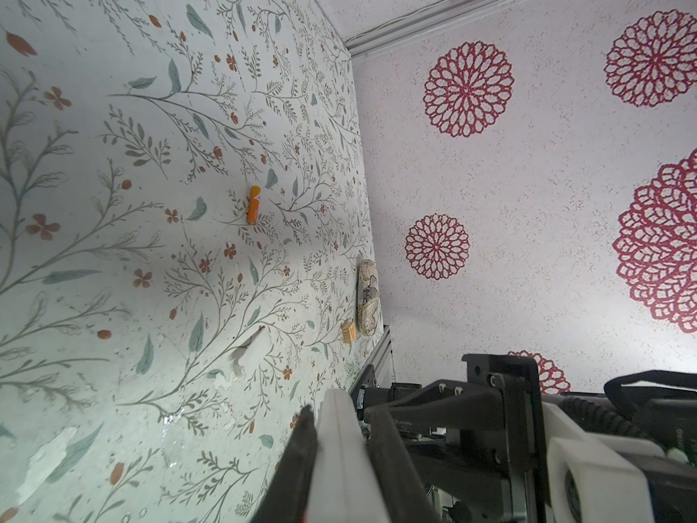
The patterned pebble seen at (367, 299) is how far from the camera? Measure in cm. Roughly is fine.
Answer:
63
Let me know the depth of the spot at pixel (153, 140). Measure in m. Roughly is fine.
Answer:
0.23
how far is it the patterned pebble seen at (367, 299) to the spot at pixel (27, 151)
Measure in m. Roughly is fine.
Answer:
0.53
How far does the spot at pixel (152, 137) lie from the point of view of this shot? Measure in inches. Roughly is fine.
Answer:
9
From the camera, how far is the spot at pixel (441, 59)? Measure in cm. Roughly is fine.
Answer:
74
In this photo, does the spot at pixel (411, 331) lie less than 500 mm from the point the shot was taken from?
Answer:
No.
